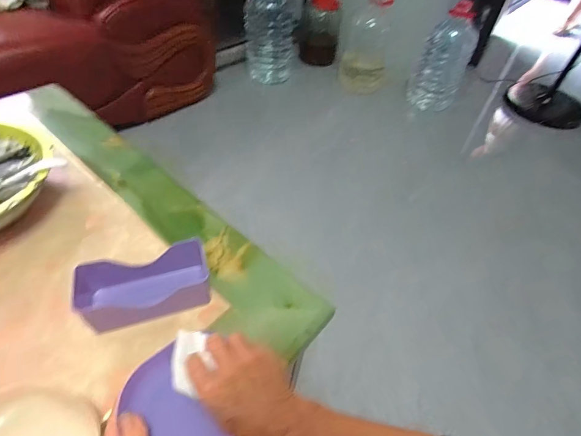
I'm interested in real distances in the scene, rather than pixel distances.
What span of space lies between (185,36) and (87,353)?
4.596 feet

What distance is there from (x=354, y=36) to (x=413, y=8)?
297 mm

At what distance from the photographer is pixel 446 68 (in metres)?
1.464

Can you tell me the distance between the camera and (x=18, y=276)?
18.86 inches

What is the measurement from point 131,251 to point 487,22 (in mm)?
1980

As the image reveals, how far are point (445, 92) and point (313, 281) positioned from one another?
1081 millimetres

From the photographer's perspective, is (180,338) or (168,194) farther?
(168,194)

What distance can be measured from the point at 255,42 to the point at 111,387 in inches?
65.67

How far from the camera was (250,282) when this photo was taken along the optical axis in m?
0.494

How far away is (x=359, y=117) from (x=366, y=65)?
0.831ft

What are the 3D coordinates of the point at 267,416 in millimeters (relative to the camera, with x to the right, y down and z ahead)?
(-20, 171, 309)

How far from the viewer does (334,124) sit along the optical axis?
74.79 inches

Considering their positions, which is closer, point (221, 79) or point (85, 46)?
point (85, 46)

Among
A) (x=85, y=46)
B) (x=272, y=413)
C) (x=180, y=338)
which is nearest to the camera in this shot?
(x=272, y=413)

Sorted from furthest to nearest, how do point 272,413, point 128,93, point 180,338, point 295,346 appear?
point 128,93 > point 295,346 > point 180,338 > point 272,413

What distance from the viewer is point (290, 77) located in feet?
5.876

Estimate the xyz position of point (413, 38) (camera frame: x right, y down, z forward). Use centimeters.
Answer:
(53.0, -77.8, 151.3)

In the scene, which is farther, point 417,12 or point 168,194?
point 417,12

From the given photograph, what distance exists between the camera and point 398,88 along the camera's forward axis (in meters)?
1.665

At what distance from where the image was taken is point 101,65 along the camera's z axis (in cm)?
125.3

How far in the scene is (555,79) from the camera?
166.0 centimetres

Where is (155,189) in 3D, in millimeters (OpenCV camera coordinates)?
(-225, -48, 597)

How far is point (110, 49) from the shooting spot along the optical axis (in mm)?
1252
